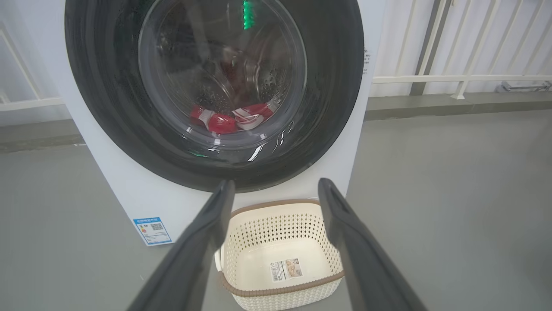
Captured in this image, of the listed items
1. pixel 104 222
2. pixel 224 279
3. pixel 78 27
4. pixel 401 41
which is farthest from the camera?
pixel 401 41

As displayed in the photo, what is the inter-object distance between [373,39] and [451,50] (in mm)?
1401

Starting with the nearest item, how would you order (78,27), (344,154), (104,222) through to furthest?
(78,27), (344,154), (104,222)

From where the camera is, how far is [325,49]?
0.355m

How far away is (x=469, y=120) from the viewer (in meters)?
1.261

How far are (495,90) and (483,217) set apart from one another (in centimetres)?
141.1

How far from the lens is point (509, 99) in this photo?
4.467 ft

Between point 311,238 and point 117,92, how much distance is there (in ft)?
1.870

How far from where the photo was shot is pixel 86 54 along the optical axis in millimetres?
305

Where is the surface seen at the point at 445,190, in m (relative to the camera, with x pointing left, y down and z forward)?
(-0.648, 0.151, 0.780)

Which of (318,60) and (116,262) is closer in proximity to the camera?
(318,60)

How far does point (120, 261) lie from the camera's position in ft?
1.894

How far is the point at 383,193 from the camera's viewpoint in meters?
0.781

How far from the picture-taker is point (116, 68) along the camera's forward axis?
34.4 centimetres

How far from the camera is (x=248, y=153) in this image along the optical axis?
0.455 metres

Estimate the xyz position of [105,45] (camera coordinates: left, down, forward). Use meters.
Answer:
(0.262, -0.164, 0.315)

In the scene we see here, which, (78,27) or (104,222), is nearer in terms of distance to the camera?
(78,27)

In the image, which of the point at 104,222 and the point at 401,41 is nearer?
the point at 104,222

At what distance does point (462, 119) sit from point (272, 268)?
57.96 inches

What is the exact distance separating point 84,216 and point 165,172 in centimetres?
55.5

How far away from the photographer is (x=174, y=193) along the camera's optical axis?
511 millimetres

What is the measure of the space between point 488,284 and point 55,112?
1.927 metres

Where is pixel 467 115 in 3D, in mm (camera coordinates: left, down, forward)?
(-1248, -225, 1317)
